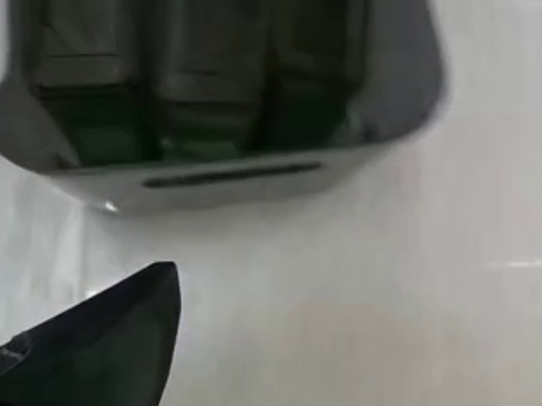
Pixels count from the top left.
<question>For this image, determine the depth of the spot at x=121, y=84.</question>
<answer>About 16 cm.</answer>
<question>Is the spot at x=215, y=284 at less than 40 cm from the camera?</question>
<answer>Yes.</answer>
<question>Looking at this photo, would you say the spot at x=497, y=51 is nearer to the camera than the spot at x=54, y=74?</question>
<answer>No.</answer>
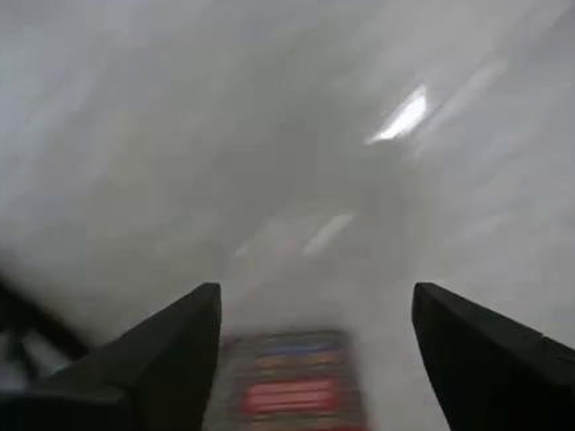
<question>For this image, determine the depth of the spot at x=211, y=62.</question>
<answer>About 19 cm.</answer>
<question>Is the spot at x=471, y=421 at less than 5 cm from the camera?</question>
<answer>No.</answer>
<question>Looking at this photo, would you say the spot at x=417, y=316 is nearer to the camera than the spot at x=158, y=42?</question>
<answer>Yes.</answer>
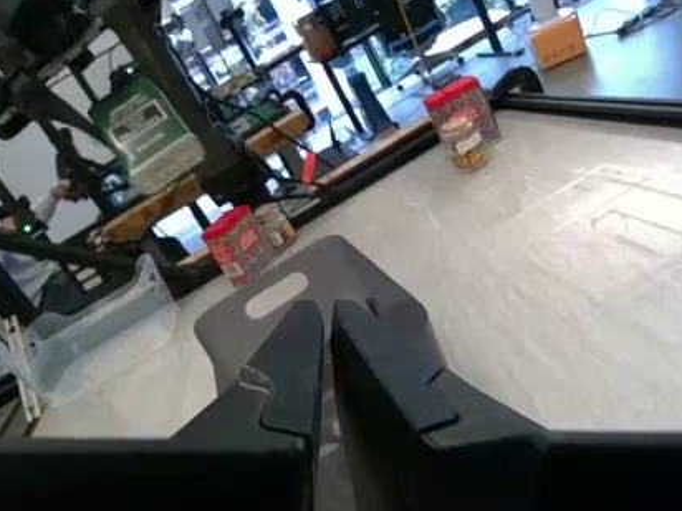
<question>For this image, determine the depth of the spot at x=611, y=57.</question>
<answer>About 354 cm.</answer>
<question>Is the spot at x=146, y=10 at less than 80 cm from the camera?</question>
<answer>Yes.</answer>
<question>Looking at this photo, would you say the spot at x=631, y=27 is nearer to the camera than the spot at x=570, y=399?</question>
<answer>No.</answer>
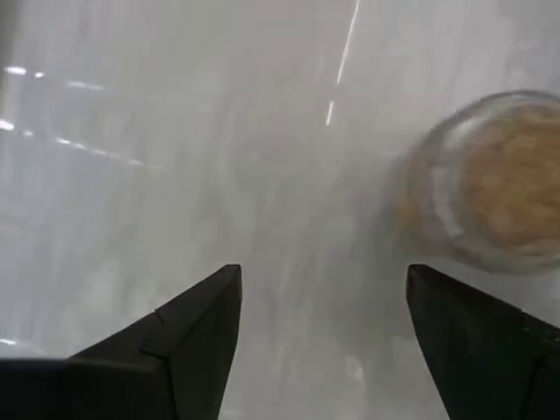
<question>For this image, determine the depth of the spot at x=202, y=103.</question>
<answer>About 14 cm.</answer>
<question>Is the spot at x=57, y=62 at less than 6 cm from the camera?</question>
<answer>No.</answer>
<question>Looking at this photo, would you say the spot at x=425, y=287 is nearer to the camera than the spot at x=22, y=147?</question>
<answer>Yes.</answer>
